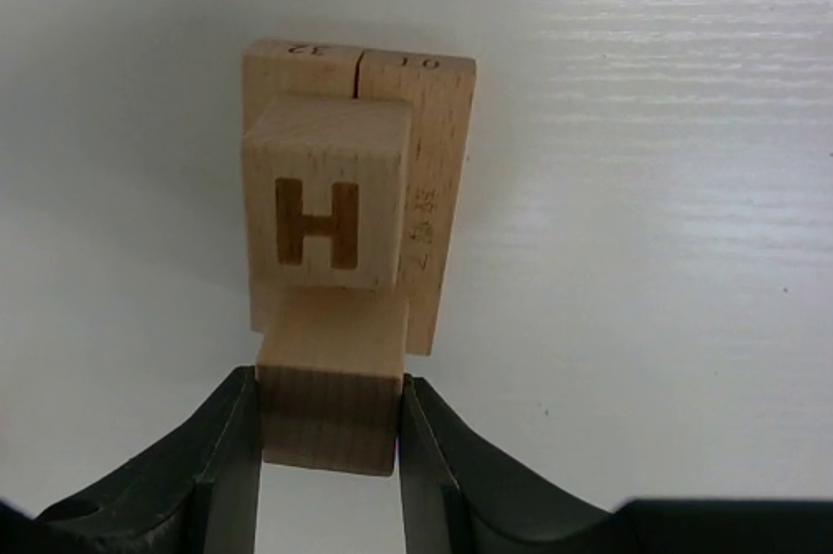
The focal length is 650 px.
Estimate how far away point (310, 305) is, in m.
0.142
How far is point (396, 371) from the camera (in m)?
0.127
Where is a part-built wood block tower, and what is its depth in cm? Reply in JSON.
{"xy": [355, 134], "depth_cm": 12.0}
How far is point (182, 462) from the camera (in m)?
0.089
